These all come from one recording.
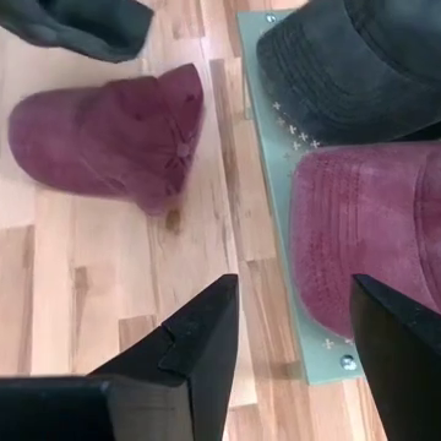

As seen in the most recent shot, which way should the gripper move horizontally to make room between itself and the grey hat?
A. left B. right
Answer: A. left
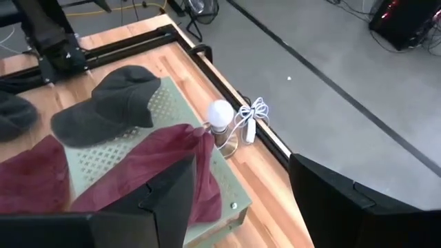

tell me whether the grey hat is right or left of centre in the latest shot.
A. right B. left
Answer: B. left
